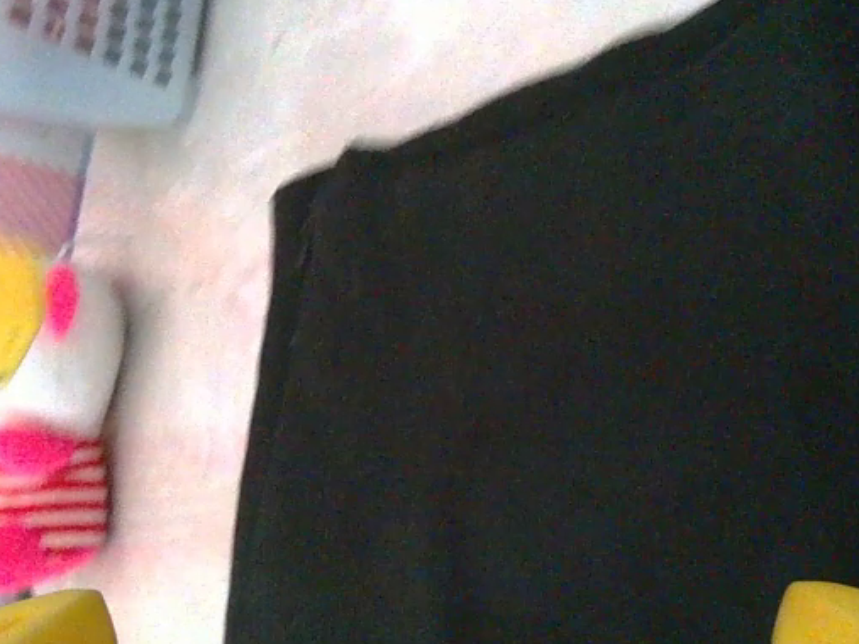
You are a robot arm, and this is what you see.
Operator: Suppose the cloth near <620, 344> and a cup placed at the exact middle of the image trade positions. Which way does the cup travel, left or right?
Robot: Right.
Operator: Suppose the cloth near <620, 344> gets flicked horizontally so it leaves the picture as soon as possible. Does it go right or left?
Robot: Right.
